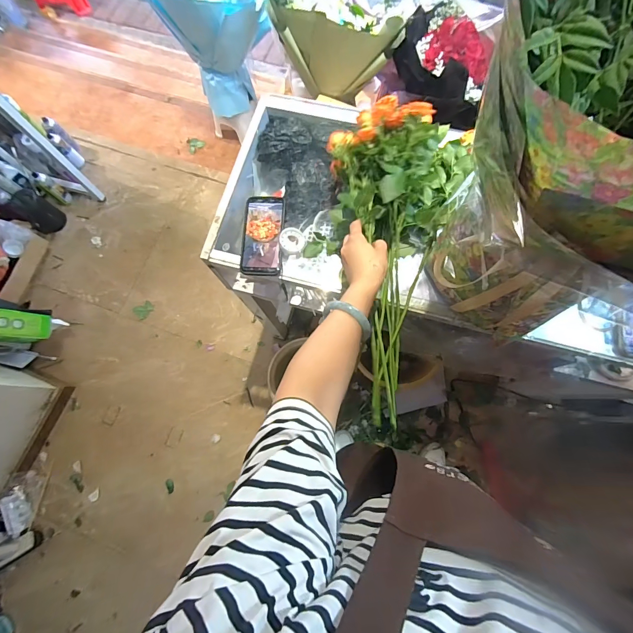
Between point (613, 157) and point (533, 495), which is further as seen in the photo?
point (533, 495)

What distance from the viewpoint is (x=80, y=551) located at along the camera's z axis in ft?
3.89

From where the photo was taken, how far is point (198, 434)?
1.29 m

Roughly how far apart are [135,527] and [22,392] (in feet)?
2.01

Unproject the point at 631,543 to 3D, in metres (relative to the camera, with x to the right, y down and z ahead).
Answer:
(0.878, 0.632, 0.937)

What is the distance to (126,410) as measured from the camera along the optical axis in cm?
129.7

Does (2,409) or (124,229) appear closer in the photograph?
(2,409)

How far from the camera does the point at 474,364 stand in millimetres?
1252

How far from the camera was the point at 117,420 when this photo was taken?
1.29m

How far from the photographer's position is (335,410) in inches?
14.38

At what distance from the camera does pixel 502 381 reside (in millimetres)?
1238

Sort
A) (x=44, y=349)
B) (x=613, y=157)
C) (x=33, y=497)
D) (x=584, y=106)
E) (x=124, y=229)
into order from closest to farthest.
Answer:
(x=613, y=157) < (x=584, y=106) < (x=33, y=497) < (x=44, y=349) < (x=124, y=229)

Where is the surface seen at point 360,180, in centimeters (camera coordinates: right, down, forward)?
(7.4, -23.0, 56.8)

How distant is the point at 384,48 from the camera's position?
3.724 feet

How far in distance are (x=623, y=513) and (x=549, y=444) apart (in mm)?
315

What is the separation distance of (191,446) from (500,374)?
3.878ft

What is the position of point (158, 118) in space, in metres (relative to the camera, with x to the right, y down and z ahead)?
(-0.858, -1.072, 1.821)

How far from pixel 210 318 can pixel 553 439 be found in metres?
1.41

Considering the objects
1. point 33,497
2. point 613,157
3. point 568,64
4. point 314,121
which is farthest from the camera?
point 33,497

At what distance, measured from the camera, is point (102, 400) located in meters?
1.30

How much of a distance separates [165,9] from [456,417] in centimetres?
185.8

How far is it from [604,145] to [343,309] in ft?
0.98

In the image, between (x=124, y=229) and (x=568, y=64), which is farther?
(x=124, y=229)
